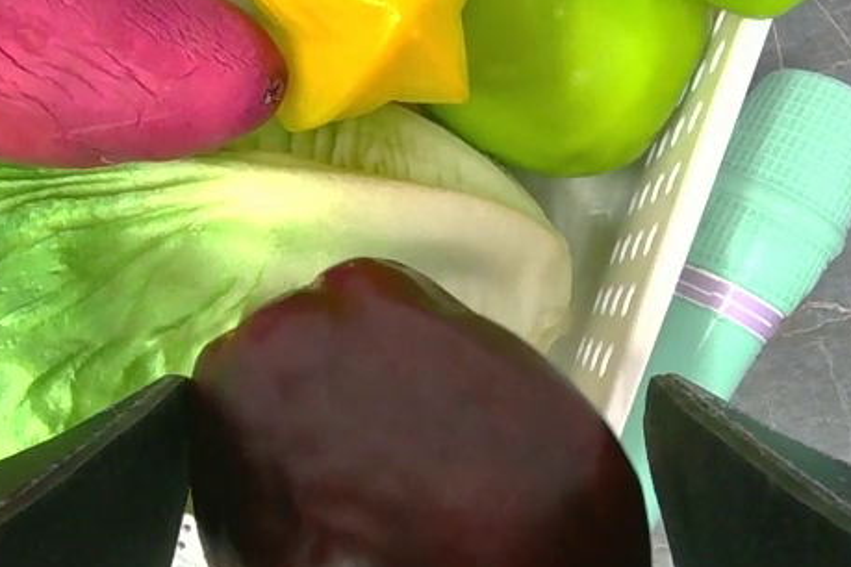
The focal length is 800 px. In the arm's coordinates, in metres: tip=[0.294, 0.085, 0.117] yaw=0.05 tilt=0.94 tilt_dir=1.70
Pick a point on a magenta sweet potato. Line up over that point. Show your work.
Magenta sweet potato: pixel (52, 54)
Going straight down, the gripper lands at: (419, 389)
Offset right in the picture ≈ -0.059 m
Offset up in the picture ≈ 0.058 m
Picture right, in the arm's axes = (cos(yaw), sin(yaw)) = (cos(0.05), sin(0.05)) = (0.999, 0.050)
Picture up, in the arm's axes = (-sin(yaw), cos(yaw)) = (-0.050, 0.999)
Move = offset right × picture right + offset up × picture up = -0.059 × (0.999, 0.050) + 0.058 × (-0.050, 0.999) = (-0.062, 0.055) m
Goal = tip + move = (0.294, 0.085) + (-0.062, 0.055) = (0.232, 0.140) m
Distance to move = √((-0.062)² + 0.055²) = 0.083 m
Lined up already (within 0.02 m)? 0.083 ≥ 0.02, so no
